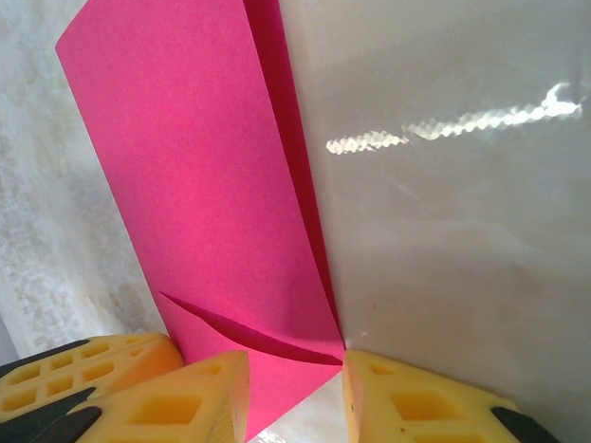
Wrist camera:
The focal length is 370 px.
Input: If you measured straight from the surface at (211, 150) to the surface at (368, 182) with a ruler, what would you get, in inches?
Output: 1.8 inches
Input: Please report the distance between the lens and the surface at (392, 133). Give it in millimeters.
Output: 66 millimeters
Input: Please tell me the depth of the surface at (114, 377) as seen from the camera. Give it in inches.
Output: 4.9 inches
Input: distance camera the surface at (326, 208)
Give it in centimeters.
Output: 8.1 centimeters
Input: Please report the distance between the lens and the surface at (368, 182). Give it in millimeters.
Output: 72 millimeters
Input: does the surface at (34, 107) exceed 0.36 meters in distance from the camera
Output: no
